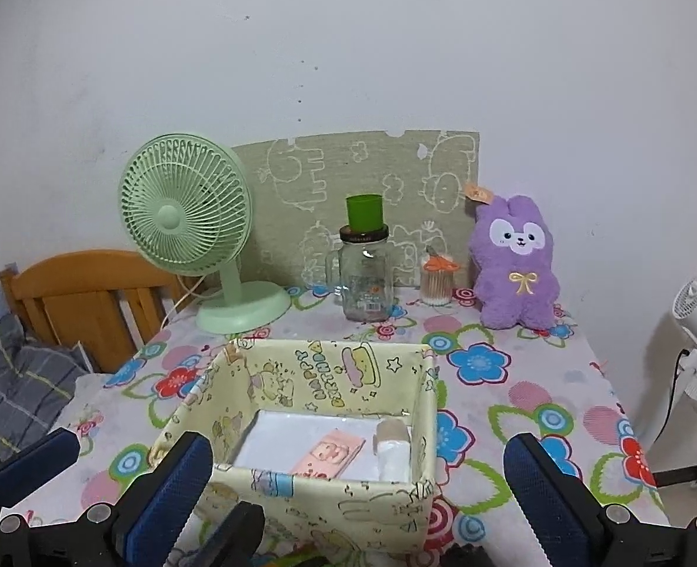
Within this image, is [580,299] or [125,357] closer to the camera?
[580,299]

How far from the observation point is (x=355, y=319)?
56.1 centimetres

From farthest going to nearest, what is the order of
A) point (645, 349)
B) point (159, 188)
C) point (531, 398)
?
point (645, 349) > point (159, 188) > point (531, 398)

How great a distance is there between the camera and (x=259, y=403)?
0.362 meters

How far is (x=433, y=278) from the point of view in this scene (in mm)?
570

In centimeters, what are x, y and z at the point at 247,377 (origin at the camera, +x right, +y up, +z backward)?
(-10.3, -9.3, -34.8)

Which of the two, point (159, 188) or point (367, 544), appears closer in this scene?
point (367, 544)

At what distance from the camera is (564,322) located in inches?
19.83

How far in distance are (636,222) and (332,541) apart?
715 mm

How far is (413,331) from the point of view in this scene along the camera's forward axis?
1.701ft

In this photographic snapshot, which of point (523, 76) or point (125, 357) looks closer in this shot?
point (523, 76)

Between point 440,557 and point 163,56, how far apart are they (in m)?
0.888

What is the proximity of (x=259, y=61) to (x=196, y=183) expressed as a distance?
0.305m

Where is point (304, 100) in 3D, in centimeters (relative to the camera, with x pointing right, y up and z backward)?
(-7.7, 32.2, -57.6)

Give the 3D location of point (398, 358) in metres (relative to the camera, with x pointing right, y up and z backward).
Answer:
(0.044, -0.066, -0.314)

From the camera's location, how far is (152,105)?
2.008 ft

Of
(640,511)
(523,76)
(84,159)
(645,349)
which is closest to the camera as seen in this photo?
(640,511)

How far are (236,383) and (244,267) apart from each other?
1.406ft

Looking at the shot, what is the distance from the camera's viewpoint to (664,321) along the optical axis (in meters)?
0.573

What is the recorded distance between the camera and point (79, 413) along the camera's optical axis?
390 mm

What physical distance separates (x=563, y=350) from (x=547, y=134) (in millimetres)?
360

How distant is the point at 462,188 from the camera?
58.7 centimetres

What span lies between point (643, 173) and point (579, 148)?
0.489 feet
